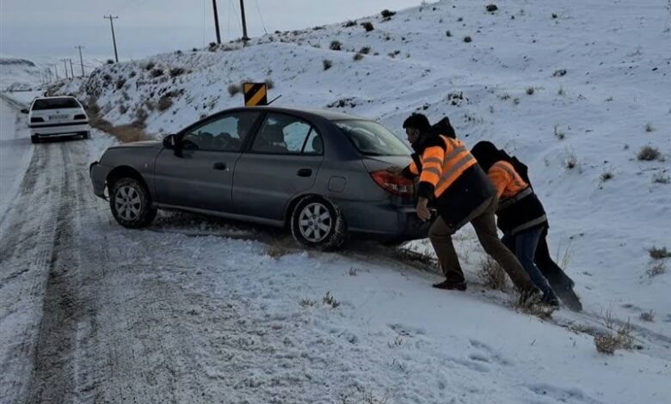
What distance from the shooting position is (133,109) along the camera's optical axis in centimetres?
2623

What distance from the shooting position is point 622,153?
9.05 meters

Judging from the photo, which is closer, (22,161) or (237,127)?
(237,127)

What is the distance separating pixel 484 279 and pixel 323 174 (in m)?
1.83

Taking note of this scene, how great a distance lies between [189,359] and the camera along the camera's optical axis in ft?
12.0

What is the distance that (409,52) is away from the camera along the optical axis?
21.0 m

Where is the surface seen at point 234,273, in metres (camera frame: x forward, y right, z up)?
(5.17, -0.90, -0.64)

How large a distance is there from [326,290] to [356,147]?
1590mm

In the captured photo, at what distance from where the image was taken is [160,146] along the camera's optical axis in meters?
6.78

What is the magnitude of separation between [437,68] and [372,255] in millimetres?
12863

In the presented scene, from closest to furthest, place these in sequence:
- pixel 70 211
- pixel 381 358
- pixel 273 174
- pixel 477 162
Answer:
pixel 381 358, pixel 477 162, pixel 273 174, pixel 70 211

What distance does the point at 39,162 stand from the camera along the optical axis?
13781 millimetres

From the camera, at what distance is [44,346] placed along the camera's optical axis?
154 inches

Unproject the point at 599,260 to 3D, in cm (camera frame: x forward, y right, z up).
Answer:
(662, 302, -67)

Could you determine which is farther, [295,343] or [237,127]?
[237,127]

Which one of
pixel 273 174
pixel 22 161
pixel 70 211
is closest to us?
pixel 273 174

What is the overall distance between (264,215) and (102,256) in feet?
5.50

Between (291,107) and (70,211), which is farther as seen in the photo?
(70,211)

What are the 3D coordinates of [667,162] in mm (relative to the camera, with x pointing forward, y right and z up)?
(8453, 4861, 585)

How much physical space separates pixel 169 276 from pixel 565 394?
3.42m

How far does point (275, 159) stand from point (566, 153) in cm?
557

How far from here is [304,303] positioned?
14.4ft

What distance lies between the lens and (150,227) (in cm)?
692
